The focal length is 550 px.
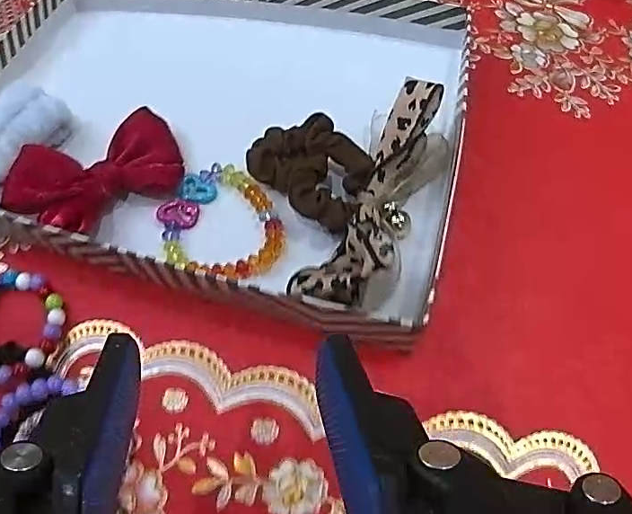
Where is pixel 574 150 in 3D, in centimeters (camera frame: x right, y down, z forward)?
(16.3, -6.1, 31.4)

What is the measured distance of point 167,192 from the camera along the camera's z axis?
0.305 metres

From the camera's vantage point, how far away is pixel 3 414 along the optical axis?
229mm

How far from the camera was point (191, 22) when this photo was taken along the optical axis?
1.270 ft

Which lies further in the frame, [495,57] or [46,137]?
[495,57]

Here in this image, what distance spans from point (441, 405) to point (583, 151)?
0.183 metres

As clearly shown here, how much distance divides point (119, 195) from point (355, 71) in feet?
0.564

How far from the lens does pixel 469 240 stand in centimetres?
28.7

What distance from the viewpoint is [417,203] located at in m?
0.296

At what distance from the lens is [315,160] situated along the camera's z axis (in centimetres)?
28.3

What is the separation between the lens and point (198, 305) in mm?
274

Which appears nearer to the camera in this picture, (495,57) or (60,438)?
(60,438)

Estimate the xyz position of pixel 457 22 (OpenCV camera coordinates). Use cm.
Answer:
(10.0, -15.2, 34.0)

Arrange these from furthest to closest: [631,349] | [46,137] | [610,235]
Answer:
[46,137]
[610,235]
[631,349]

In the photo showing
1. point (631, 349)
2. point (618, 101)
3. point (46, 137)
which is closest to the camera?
point (631, 349)

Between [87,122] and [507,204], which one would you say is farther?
[87,122]

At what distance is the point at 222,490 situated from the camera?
0.229 meters

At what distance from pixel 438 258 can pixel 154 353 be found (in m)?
0.142

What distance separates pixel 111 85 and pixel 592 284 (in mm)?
332

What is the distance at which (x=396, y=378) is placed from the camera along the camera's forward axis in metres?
0.252

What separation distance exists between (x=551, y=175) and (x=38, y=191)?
0.976ft

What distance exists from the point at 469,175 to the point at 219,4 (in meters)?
0.224

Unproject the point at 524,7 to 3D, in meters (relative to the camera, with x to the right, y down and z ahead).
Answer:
(0.173, -0.189, 0.386)
